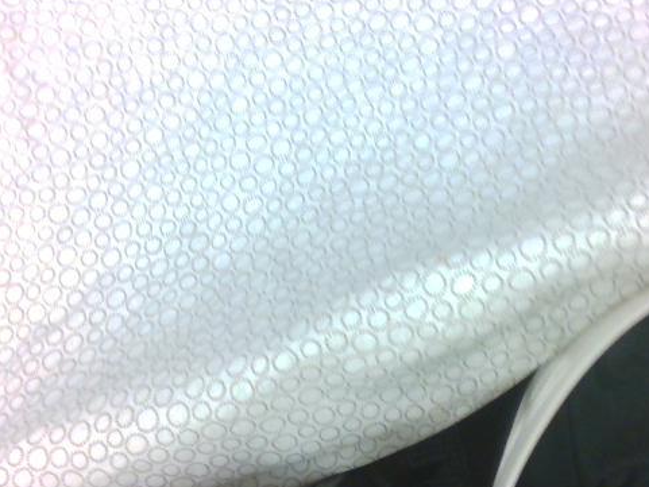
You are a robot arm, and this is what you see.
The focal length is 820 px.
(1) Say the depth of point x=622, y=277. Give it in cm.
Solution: roughly 48.6 cm
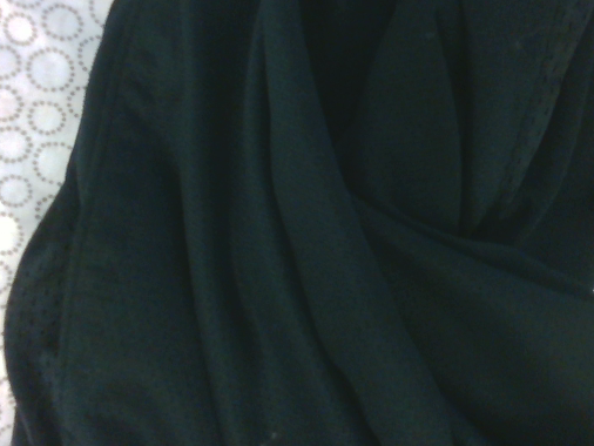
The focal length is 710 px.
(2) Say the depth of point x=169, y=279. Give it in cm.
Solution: roughly 23.7 cm
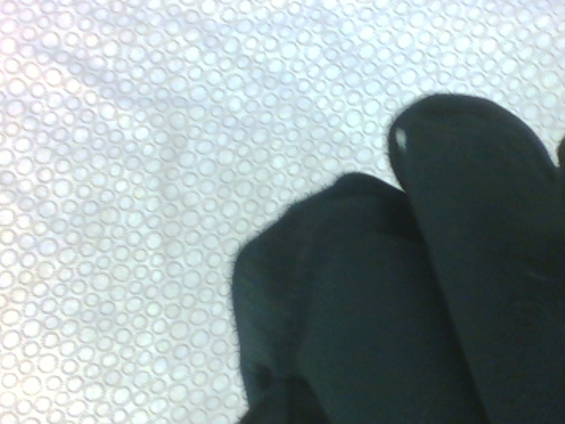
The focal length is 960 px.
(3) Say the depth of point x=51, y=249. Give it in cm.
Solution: roughly 73.8 cm
